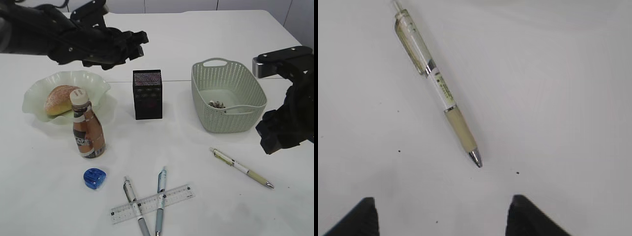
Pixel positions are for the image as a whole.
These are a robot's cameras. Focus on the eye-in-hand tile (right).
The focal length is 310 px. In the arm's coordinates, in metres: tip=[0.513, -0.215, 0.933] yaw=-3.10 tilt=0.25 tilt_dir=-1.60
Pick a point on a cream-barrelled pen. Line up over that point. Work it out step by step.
Cream-barrelled pen: pixel (437, 89)
Going straight down, the gripper lands at: (435, 140)
Error right in the picture ≈ 0.002 m
Error up in the picture ≈ 0.041 m
Picture right, in the arm's axes = (cos(yaw), sin(yaw)) = (cos(-3.10), sin(-3.10)) = (-0.999, -0.042)
Picture up, in the arm's axes = (-sin(yaw), cos(yaw)) = (0.042, -0.999)
Move = error right × picture right + error up × picture up = 0.002 × (-0.999, -0.042) + 0.041 × (0.042, -0.999) = (0.000, -0.041) m
New position = tip + move = (0.513, -0.215) + (0.000, -0.041) = (0.513, -0.256) m
Length of the move = √(0.000² + (-0.041)²) = 0.041 m
Lined up already (within 0.02 m)? 0.041 ≥ 0.02, so no
